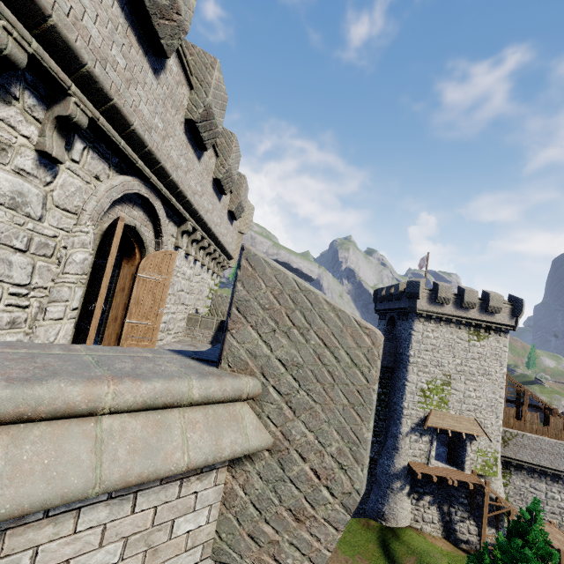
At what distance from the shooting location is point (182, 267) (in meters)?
9.75

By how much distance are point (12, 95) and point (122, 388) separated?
4.10 metres

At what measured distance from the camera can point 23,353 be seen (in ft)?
5.32

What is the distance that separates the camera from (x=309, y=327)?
2178mm

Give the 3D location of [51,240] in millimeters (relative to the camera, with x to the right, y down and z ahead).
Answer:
(-3467, -630, 4242)

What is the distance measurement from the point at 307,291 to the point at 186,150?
6.91 metres

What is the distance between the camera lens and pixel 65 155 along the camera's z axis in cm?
422

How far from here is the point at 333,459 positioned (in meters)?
2.06

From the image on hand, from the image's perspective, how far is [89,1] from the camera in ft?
12.2

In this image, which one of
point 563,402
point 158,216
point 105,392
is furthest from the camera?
point 563,402

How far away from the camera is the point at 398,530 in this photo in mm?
24703

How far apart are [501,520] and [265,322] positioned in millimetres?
38068

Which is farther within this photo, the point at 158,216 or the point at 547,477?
the point at 547,477

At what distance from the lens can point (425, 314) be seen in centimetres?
2798

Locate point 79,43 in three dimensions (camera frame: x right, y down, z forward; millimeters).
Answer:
(-2642, -3114, 3684)

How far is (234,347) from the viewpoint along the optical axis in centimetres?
215

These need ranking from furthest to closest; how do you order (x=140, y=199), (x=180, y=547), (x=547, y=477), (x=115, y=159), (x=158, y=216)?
(x=547, y=477) → (x=158, y=216) → (x=140, y=199) → (x=115, y=159) → (x=180, y=547)

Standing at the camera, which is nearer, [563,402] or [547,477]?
[547,477]

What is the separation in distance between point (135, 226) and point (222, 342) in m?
5.31

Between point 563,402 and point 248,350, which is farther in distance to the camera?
point 563,402

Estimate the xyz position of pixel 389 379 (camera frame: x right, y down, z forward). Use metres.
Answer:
(11.56, 10.51, 30.44)

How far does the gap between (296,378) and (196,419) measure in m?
0.75

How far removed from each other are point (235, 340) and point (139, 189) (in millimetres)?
5316
